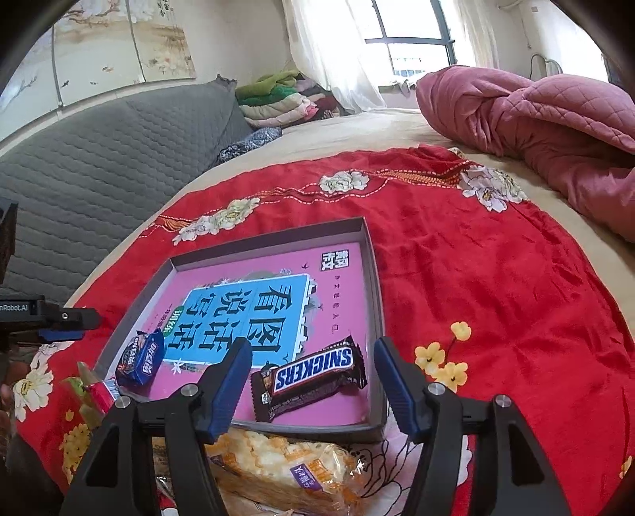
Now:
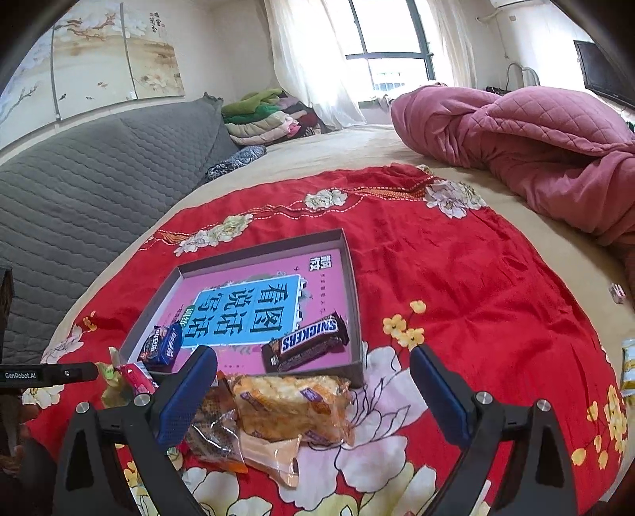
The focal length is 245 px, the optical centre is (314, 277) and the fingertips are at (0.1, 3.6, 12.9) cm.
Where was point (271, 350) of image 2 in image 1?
[263, 383]
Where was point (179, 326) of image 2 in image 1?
[161, 335]
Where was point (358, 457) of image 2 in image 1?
out of view
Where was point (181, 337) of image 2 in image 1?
[163, 347]
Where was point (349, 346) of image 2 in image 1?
[366, 395]
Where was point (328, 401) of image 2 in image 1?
[330, 491]
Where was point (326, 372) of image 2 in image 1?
[332, 438]
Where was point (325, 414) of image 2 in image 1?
[325, 500]
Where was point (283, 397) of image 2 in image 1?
[267, 473]
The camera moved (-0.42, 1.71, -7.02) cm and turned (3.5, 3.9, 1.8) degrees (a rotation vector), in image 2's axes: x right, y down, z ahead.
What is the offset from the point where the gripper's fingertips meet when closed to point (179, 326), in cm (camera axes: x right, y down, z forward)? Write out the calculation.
In image 1: (161, 335)
Lens distortion: too large to triangulate
Depth by eye ≈ 27.0 cm
Right of the camera ≈ -17.1 cm
Down from the camera ≈ 6.2 cm
From the fingertips = (right, down, depth) - fingertips = (-17.1, 6.2, 27.0) - (0.1, 3.6, 12.9) = (-17.2, 2.6, 14.1) cm
Would the fingertips close on that exact spot? no
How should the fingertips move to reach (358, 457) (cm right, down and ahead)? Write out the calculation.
In image 1: out of view, so can't triangulate
Depth by eye ≈ 13.7 cm
Right of the camera ≈ 3.1 cm
Down from the camera ≈ 12.7 cm
From the fingertips = (right, down, depth) - fingertips = (3.1, 12.7, 13.7) - (0.1, 3.6, 12.9) = (3.0, 9.1, 0.8) cm
Would the fingertips close on that exact spot? no
